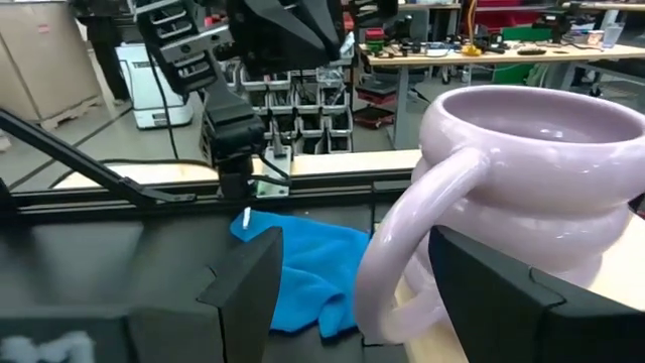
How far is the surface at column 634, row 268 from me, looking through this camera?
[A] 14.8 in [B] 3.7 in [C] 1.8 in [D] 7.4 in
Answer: D
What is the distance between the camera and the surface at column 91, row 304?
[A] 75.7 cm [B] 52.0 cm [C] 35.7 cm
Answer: C
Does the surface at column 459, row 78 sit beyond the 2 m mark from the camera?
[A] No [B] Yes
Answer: B
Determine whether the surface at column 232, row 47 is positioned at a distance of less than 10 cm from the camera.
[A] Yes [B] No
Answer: B
